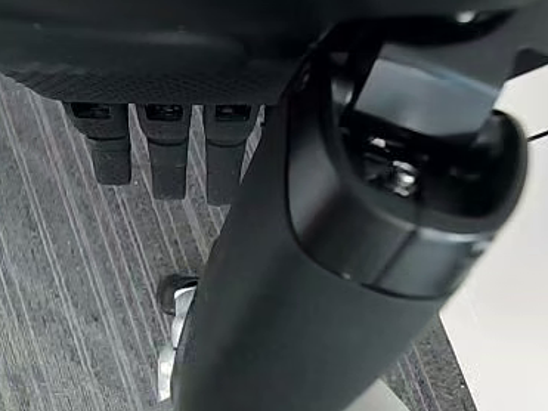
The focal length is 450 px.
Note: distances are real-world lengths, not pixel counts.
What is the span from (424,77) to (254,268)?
36 mm

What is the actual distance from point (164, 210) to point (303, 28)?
1.794ft

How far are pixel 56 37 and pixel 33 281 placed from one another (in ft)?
1.944

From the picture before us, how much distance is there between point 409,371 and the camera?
2.154ft

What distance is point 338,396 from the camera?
7.9 centimetres

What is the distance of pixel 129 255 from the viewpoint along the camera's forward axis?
22.74 inches

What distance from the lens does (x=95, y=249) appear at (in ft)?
1.874

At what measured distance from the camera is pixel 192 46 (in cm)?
5.6

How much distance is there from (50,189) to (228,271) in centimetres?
57.2

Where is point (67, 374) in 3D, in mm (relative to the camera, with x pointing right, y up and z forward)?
(-264, -215, 563)

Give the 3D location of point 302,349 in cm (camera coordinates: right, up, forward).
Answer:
(0.4, -2.2, 7.3)

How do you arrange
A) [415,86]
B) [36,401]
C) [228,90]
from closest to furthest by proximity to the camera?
[415,86] < [228,90] < [36,401]

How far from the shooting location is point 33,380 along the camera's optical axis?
1.825ft

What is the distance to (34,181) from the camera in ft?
1.856

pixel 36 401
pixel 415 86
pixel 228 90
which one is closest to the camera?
pixel 415 86

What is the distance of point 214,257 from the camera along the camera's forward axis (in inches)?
3.20

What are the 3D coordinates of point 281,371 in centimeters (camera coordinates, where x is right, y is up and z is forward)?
(0.1, -2.7, 7.7)

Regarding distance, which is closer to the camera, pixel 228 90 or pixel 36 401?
pixel 228 90

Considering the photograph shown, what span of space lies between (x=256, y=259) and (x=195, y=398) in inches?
1.66

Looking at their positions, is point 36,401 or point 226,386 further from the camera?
point 36,401

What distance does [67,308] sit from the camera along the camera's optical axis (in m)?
0.563

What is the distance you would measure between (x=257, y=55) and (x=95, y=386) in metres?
0.609

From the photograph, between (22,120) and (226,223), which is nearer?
(226,223)
